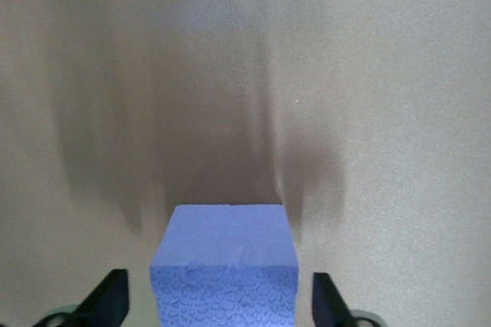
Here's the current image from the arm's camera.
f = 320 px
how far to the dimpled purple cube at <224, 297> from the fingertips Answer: Approximately 0.047 m.
